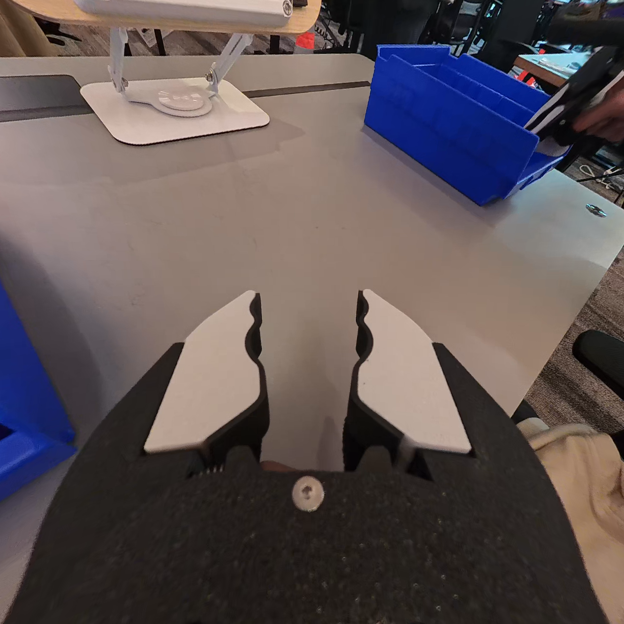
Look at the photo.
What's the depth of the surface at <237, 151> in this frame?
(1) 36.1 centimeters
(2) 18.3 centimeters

1

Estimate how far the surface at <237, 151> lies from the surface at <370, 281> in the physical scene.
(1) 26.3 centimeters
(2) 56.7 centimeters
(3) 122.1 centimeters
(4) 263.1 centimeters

1

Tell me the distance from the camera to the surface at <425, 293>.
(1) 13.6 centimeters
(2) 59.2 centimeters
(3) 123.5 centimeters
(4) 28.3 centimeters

4

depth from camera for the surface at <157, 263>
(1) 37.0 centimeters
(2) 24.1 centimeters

2

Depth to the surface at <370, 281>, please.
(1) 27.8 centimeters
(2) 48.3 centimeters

1

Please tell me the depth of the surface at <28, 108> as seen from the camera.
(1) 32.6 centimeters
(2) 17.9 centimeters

1

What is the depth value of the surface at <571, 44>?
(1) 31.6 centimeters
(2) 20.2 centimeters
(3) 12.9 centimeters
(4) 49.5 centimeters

1

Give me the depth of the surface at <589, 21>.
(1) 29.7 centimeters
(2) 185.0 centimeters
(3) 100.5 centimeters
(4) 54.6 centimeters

1

